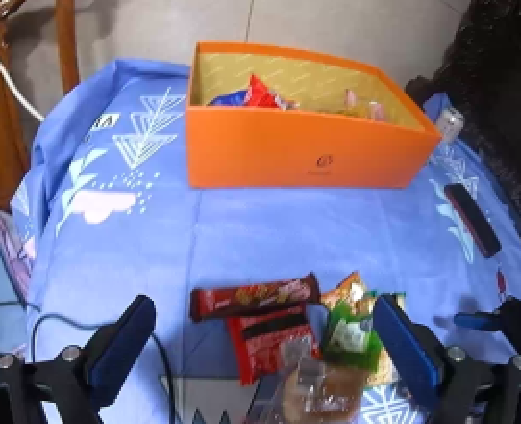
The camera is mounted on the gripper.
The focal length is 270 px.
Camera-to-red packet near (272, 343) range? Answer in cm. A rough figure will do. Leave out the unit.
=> 21
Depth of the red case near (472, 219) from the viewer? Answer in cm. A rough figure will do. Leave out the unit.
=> 37
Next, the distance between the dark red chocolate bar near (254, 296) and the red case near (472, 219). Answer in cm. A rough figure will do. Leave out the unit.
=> 42
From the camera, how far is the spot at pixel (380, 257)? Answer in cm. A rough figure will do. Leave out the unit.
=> 30
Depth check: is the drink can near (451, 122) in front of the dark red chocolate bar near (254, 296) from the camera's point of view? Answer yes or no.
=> No.
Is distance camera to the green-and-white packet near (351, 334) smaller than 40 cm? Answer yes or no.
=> Yes.
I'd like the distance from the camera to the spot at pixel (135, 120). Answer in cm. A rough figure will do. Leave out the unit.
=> 39
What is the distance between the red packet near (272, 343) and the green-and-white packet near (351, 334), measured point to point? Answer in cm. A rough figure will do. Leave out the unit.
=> 7
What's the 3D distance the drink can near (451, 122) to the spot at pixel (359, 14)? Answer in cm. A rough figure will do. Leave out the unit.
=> 32
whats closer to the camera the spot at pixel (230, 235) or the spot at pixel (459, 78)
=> spot at pixel (230, 235)
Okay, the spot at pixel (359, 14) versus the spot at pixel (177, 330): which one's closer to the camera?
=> spot at pixel (177, 330)
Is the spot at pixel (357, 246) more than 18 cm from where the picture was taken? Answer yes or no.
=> Yes.
